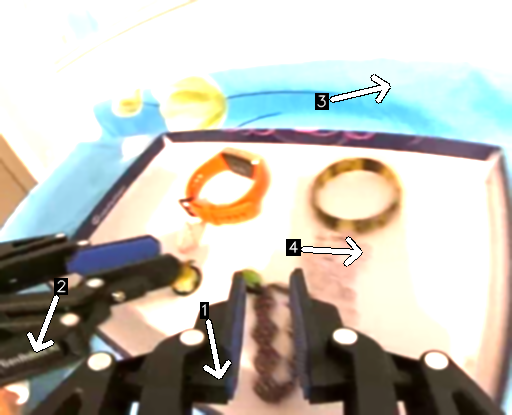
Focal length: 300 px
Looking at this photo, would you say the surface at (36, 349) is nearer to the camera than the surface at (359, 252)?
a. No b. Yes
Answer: b
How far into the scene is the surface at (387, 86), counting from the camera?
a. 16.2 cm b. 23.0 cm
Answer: b
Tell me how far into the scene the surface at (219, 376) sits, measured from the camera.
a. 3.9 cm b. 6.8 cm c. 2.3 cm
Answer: b
